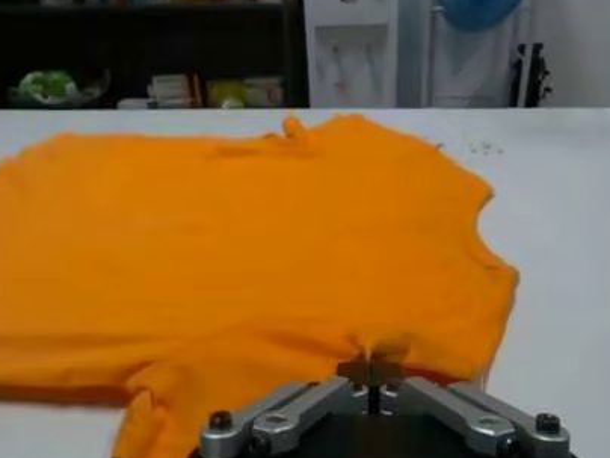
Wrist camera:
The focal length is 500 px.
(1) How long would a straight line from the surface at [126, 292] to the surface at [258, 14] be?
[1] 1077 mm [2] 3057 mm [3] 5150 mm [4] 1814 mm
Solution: [4] 1814 mm
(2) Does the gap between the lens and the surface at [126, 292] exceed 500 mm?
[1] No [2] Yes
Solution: [1] No
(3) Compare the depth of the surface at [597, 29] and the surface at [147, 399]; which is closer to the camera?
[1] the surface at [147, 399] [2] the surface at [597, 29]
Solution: [1] the surface at [147, 399]
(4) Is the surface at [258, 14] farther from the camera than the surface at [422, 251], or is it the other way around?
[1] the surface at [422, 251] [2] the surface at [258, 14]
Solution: [2] the surface at [258, 14]
